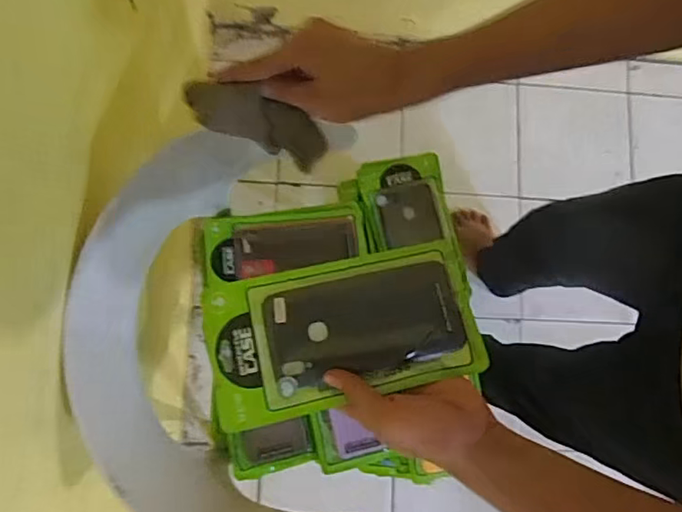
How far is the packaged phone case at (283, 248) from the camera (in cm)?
75.6
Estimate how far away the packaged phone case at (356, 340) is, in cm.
44.2
